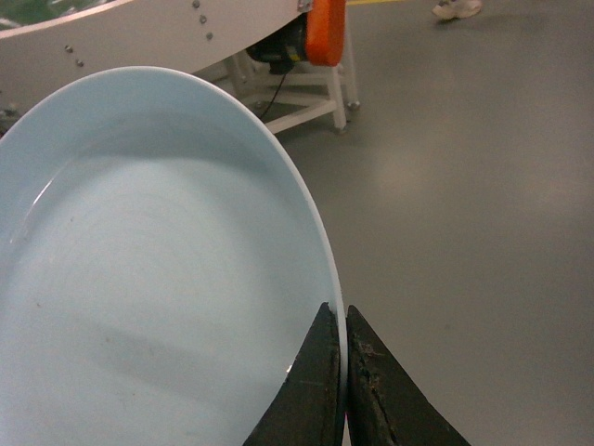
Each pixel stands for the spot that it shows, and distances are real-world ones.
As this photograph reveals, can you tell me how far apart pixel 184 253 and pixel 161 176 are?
32mm

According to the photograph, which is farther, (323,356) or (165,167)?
(165,167)

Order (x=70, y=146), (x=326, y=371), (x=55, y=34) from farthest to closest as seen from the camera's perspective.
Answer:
(x=55, y=34) > (x=70, y=146) > (x=326, y=371)

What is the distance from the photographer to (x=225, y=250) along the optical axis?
124mm

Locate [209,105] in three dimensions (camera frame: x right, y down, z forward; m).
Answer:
(-0.030, -0.040, 0.117)

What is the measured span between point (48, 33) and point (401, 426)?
52.52 inches

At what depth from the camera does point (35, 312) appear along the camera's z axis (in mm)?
148

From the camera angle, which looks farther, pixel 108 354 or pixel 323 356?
pixel 108 354

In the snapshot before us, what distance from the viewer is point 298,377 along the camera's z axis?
7.3 cm

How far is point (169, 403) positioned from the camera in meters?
0.12

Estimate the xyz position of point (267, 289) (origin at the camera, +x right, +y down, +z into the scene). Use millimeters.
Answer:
(-10, 16, 107)

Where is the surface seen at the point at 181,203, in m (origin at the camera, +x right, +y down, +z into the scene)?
(-0.044, -0.010, 0.134)

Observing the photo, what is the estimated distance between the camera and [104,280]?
5.58 inches

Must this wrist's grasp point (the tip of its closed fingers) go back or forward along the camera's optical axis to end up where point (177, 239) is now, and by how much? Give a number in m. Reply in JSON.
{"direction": "forward", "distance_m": 0.031}

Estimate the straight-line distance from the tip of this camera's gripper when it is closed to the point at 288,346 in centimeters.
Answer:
1.6

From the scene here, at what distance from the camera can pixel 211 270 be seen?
12.5 centimetres

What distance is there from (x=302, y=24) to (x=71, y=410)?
4.581ft

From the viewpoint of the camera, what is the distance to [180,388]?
0.402 ft

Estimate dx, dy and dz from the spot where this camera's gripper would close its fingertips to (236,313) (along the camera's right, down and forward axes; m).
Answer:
(-0.031, 0.003, 0.019)

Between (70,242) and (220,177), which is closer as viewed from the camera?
(220,177)

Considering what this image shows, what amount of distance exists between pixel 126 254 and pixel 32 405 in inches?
2.59

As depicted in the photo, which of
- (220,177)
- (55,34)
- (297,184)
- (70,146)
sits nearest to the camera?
(297,184)

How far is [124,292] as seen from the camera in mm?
137

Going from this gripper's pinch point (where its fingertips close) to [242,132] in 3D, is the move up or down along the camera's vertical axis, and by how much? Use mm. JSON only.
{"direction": "up", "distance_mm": 53}

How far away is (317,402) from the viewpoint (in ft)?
0.22

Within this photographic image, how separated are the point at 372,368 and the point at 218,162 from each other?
3.32 inches

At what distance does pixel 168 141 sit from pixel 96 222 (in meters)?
0.04
